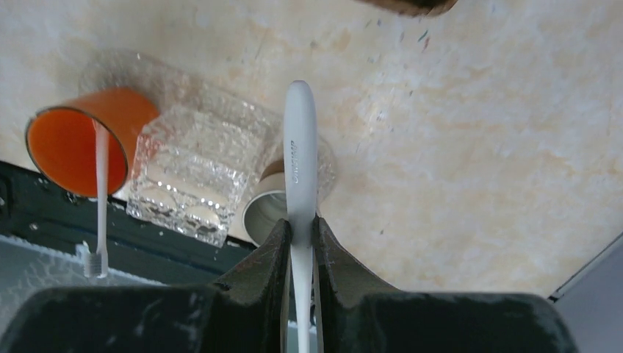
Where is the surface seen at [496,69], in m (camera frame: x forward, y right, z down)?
(0.315, 0.184, -0.109)

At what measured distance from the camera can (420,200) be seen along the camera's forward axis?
393 mm

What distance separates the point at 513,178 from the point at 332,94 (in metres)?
0.238

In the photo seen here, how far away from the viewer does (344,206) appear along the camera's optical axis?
40.1 centimetres

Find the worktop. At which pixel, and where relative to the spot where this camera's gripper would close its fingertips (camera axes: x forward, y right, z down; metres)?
(477, 147), offset (0.207, 0.191, -0.056)

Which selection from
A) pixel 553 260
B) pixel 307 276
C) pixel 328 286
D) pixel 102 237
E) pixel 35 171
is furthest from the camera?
pixel 553 260

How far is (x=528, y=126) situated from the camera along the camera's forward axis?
0.341 m

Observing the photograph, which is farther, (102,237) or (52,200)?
(52,200)

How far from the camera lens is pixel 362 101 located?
0.335 meters

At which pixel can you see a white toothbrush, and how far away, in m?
(300, 147), 0.129 m

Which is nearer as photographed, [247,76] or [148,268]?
[247,76]

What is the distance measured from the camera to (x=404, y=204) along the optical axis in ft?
1.302

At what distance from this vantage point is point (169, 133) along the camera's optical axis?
285 mm

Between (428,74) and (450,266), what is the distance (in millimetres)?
272

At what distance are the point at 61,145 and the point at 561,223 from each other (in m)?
0.574

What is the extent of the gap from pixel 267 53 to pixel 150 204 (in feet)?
0.616

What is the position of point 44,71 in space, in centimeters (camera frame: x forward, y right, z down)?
(33.0, -28.1, -11.2)

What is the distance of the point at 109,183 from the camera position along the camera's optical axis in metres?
0.297

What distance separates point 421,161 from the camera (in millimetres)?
367
